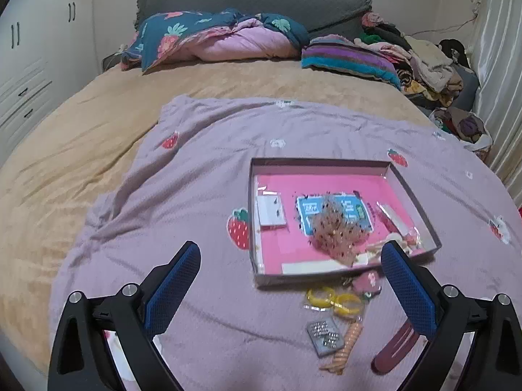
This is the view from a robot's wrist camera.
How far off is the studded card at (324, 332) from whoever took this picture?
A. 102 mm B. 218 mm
B

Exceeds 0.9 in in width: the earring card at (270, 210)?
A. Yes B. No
A

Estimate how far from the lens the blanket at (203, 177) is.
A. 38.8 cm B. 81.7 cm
A

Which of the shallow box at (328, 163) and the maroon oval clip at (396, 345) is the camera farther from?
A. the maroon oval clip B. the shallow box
B

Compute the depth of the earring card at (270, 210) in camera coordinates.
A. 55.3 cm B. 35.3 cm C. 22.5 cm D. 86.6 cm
B

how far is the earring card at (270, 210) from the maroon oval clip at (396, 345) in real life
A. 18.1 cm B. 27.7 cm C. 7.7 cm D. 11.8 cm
B

